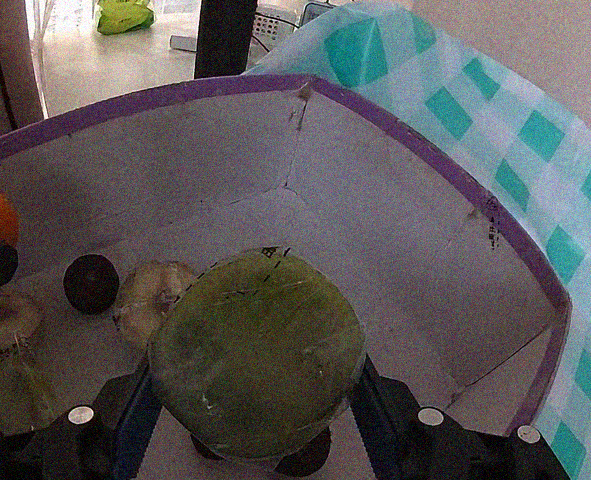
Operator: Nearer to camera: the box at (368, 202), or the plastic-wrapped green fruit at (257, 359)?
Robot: The plastic-wrapped green fruit
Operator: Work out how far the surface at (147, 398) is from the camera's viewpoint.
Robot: 3.4 inches
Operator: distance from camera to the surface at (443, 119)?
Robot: 14.1 inches
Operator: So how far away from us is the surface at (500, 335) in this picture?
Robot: 7.6 inches
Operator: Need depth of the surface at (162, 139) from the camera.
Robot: 8.9 inches
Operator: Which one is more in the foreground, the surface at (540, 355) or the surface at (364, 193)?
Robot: The surface at (540, 355)
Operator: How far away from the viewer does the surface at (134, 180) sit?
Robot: 9.2 inches
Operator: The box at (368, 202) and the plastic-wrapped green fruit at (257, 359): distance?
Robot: 7.9 inches
